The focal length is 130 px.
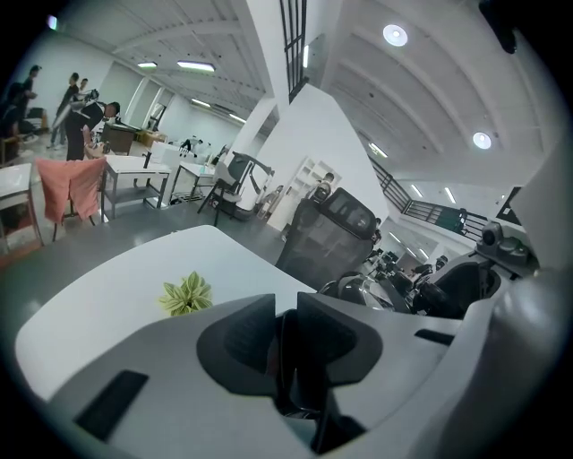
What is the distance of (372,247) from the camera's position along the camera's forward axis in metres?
0.755

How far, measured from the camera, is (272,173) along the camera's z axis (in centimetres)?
323.0

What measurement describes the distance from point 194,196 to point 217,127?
5.209m

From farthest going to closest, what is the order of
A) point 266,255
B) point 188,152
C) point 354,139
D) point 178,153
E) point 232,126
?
point 232,126 > point 188,152 > point 178,153 > point 354,139 > point 266,255

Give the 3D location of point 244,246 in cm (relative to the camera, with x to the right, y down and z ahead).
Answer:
(-57.6, 30.7, 192.4)

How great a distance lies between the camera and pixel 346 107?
5.031 m

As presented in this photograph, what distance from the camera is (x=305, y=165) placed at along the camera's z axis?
3.151 m

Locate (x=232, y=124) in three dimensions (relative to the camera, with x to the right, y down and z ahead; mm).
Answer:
(-2407, -4674, 5217)

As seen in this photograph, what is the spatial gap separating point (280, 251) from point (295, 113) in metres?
3.517

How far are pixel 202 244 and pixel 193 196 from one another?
8.185 ft

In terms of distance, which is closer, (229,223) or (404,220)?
(229,223)

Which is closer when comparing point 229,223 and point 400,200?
point 229,223

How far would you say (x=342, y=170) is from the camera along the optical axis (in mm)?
3210

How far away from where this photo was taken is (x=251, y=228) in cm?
248.9

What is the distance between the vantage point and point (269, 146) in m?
3.266

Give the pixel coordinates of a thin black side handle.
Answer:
[288, 367]

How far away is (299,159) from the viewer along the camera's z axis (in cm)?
323.3

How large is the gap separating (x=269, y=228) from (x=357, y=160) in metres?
2.888
